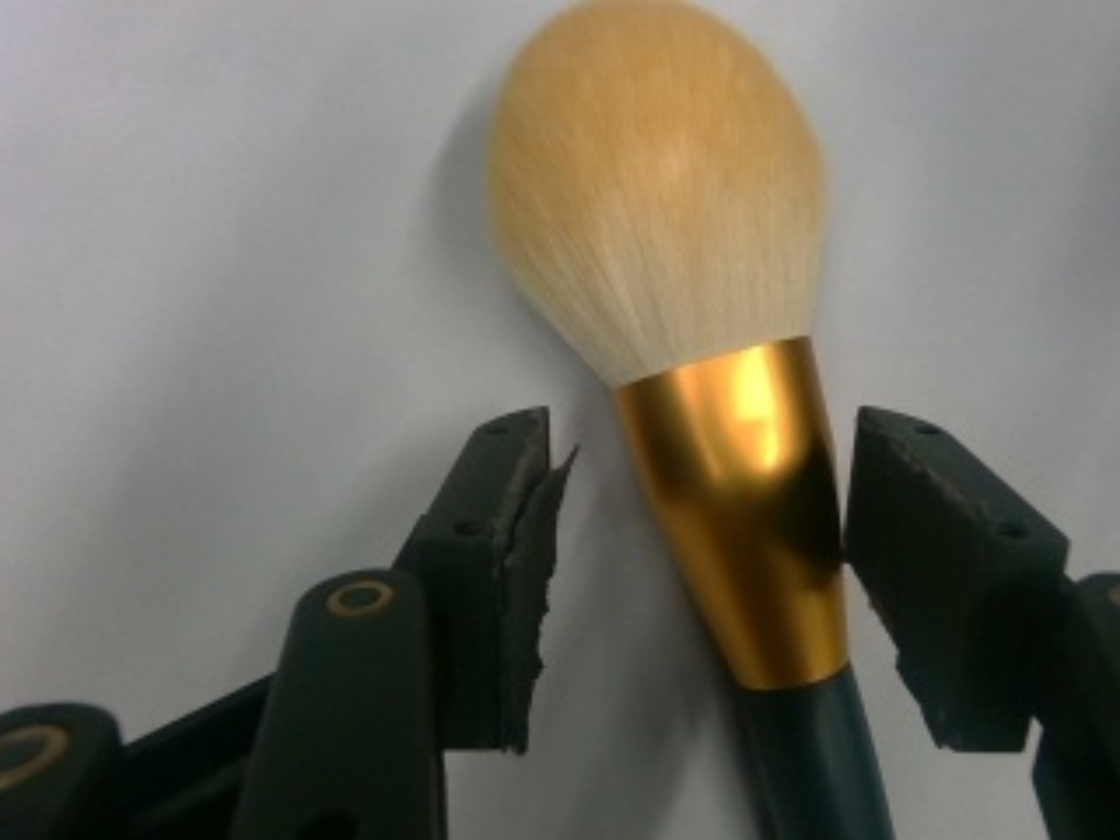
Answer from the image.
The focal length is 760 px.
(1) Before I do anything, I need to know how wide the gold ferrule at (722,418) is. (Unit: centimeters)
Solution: Best guess: 2.0 cm.
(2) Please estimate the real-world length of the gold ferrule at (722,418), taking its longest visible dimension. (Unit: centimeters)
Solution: It comes to about 4.0 cm.
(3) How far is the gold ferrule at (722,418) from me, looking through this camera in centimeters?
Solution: Estimated at 8.7 cm.
